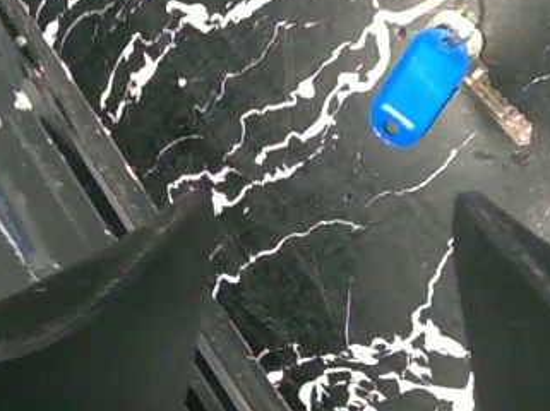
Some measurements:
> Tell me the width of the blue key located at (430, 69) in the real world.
0.8in
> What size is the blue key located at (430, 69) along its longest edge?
1.9in
